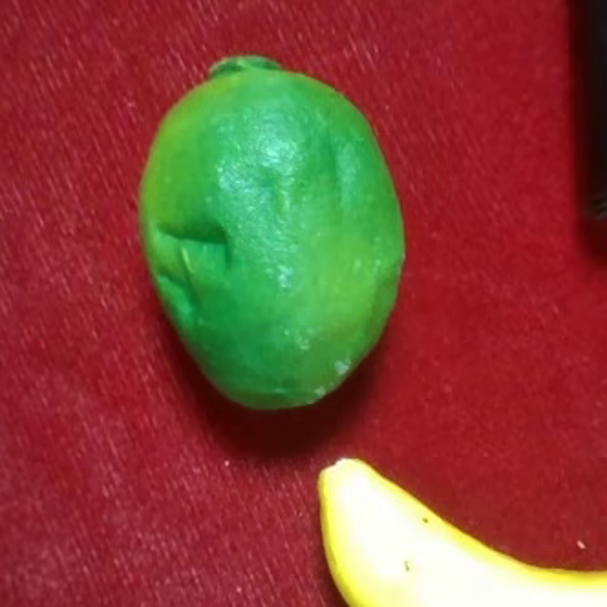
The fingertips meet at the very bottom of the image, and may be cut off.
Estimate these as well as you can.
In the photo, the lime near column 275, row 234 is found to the left of the gripper.
